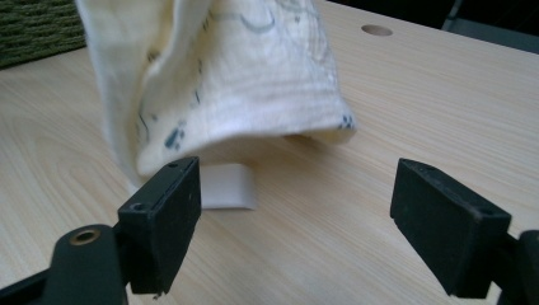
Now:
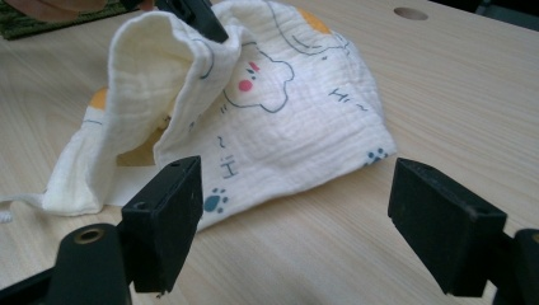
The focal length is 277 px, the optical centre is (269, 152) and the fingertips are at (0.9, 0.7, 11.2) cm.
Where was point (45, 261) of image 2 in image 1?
[35, 266]
